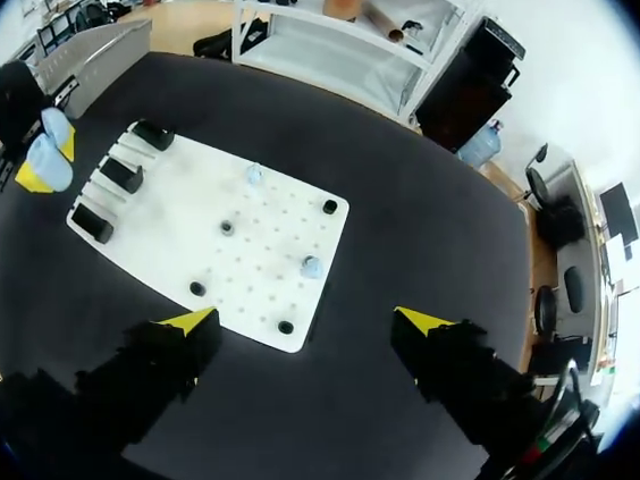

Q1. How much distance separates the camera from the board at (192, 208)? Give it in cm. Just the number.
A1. 20.6

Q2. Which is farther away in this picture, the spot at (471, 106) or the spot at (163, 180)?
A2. spot at (471, 106)

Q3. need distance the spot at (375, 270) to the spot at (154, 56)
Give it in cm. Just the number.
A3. 53.0

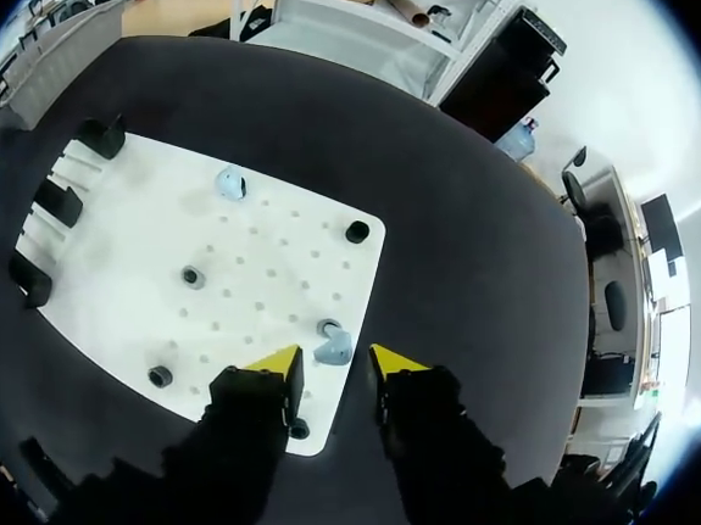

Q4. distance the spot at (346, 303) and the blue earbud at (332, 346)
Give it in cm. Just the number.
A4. 4.3

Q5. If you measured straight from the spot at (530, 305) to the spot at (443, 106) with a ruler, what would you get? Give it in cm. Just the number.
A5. 141.9

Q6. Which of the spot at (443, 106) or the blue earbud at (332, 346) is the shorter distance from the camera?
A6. blue earbud at (332, 346)

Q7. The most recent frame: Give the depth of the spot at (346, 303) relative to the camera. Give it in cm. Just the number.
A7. 15.2

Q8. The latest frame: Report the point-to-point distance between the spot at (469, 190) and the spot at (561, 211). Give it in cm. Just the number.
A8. 23.0

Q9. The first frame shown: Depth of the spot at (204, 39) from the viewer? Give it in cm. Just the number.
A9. 115.6

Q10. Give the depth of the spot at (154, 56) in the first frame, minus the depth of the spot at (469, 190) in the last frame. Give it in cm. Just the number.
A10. 4.6

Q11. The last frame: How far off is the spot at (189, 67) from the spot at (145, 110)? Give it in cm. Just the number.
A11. 7.2

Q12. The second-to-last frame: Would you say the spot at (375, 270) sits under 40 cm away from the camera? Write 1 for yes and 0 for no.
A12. 1

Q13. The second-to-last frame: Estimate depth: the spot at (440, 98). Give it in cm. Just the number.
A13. 113.2

